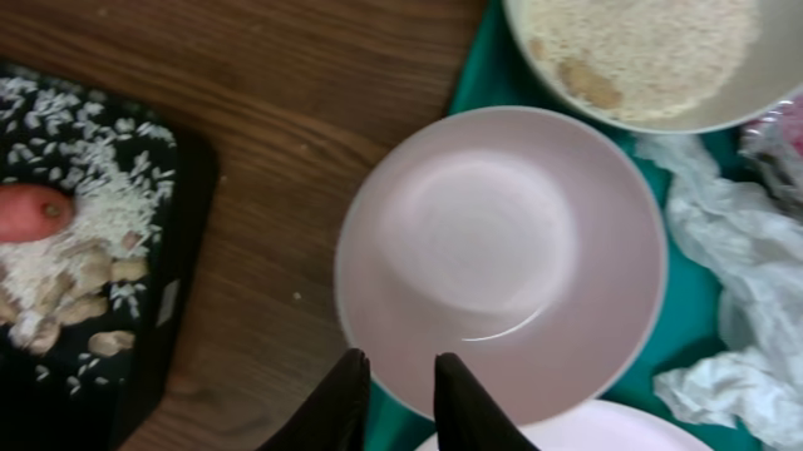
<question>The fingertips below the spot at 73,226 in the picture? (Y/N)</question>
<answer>Y.</answer>
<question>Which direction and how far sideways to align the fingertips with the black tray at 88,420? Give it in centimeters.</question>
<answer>Just about 18.0 cm left.</answer>
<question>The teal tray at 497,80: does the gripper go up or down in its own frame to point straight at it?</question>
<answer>You'd move up.</answer>
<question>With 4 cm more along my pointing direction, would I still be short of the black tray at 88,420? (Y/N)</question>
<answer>Y</answer>
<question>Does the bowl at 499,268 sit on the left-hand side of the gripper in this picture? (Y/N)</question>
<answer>N</answer>
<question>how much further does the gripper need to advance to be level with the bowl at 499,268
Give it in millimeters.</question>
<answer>94 mm or so.</answer>
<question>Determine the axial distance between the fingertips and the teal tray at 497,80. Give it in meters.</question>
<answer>Approx. 0.130 m.</answer>
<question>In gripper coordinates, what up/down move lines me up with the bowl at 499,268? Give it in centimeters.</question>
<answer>The gripper should go 3.0 cm down.</answer>
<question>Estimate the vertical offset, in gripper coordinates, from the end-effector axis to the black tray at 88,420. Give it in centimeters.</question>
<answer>Go 13.0 cm down.</answer>
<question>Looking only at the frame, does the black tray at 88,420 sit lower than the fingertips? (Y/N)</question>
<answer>Y.</answer>
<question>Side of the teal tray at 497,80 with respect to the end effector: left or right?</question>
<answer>Should be right.</answer>
